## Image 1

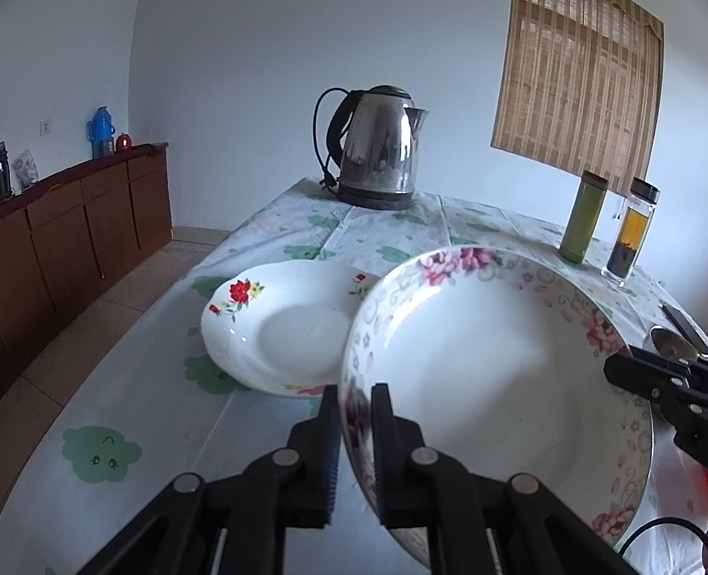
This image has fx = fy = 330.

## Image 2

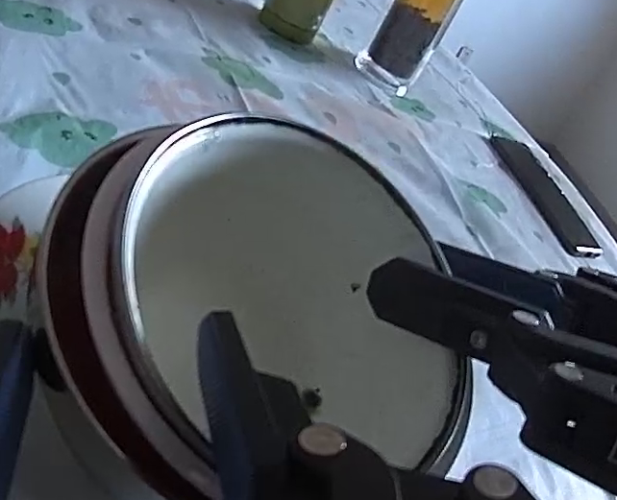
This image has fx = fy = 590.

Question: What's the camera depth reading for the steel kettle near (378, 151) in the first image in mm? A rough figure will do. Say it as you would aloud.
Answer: Five hundred eighty-six millimetres.

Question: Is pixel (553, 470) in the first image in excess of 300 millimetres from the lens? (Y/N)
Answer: N.

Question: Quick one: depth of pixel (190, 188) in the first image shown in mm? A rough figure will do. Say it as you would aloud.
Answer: Two thousand sixty-five millimetres.

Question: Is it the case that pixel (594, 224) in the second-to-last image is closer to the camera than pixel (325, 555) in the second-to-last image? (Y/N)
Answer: N.

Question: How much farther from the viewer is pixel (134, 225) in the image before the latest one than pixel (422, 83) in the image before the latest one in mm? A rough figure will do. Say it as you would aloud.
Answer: Two hundred sixty-four millimetres.

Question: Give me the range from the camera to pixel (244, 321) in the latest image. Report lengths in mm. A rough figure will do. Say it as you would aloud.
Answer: One hundred eighty-one millimetres.

